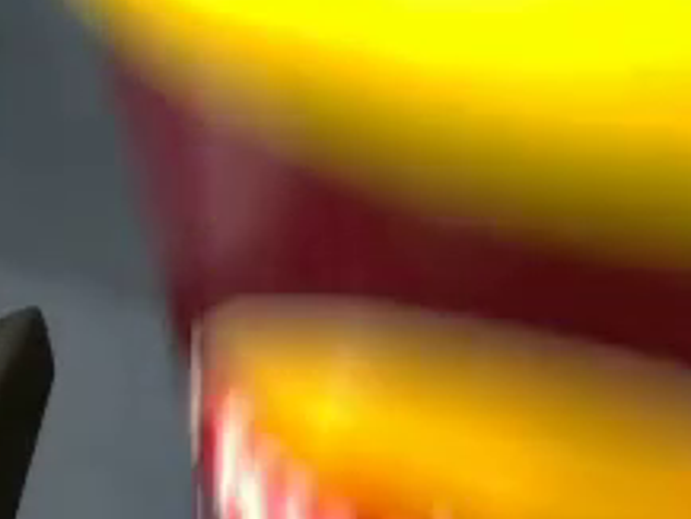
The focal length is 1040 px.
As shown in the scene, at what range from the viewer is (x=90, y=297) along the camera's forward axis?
30.1cm

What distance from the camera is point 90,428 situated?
0.884 ft

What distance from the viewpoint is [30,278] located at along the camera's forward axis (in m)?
0.304

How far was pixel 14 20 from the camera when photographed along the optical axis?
394 mm

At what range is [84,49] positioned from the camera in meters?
0.384

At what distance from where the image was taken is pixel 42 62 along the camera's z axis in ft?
1.240

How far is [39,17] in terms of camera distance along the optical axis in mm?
396
